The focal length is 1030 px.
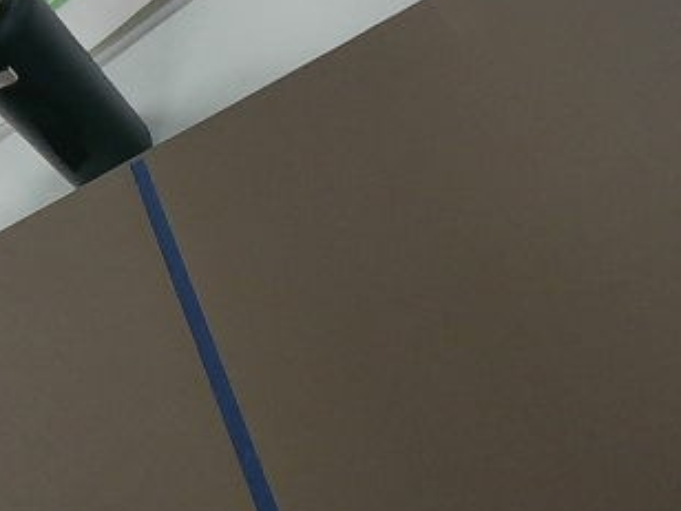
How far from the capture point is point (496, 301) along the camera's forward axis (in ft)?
1.742

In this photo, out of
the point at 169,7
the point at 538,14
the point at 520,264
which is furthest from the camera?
the point at 169,7

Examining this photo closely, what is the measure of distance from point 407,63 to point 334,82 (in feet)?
0.149

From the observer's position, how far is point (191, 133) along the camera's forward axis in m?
0.630

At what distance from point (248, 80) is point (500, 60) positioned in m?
0.243

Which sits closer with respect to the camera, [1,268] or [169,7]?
[1,268]

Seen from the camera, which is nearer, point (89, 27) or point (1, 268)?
point (1, 268)

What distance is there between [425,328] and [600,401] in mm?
95

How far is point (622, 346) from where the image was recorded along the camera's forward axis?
50.4 centimetres

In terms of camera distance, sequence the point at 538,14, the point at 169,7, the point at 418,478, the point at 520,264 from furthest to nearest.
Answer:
the point at 169,7, the point at 538,14, the point at 520,264, the point at 418,478

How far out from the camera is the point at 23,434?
0.573 m

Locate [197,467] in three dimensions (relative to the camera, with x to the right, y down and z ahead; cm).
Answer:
(-7.3, 10.9, 53.7)

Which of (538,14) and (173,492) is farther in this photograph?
(538,14)

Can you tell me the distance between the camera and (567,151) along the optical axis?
556 millimetres

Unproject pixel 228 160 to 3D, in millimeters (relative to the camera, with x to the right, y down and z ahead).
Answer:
(-67, -57, 614)

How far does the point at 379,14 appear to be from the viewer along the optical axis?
0.766 meters

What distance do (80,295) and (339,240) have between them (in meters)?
0.158

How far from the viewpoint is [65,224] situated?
2.058 ft

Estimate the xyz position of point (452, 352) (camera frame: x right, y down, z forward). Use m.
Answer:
(0.057, 0.049, 0.526)

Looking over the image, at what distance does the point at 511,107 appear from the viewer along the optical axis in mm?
577

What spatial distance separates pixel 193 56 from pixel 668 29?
1.235ft

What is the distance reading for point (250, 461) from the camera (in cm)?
53.1

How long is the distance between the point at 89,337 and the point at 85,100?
16.9 centimetres
